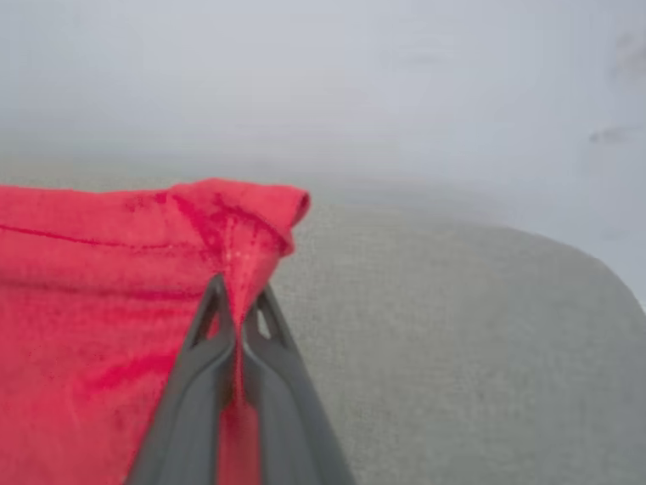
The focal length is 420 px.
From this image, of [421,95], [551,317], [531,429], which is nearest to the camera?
[531,429]

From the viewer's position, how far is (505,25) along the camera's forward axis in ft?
1.322

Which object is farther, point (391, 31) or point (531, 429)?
point (391, 31)

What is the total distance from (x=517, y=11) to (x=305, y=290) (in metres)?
0.303

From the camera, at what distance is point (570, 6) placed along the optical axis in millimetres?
391

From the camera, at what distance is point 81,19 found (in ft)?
1.222

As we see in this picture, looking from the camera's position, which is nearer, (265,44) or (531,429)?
(531,429)

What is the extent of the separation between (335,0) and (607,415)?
38.3 centimetres

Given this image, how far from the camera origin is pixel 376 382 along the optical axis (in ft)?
0.917

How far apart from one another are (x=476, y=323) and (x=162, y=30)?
1.252ft

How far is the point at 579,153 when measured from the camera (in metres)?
0.516

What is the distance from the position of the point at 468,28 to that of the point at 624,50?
0.465 ft

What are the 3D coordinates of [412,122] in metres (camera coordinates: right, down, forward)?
(0.094, -0.129, 0.481)

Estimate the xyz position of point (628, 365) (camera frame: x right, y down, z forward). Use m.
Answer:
(0.226, 0.093, 0.349)

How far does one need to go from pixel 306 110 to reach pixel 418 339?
0.277 metres

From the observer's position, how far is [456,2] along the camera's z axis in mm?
386

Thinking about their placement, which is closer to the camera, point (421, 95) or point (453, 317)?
point (453, 317)

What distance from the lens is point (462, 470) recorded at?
26.2 centimetres

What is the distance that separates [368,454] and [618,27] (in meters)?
0.413

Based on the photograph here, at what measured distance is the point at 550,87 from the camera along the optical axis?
451 mm

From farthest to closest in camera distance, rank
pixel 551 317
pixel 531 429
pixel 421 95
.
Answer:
pixel 421 95, pixel 551 317, pixel 531 429

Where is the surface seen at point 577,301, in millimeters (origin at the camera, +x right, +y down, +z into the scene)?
(202, 48, 376)

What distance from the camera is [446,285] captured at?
13.65 inches
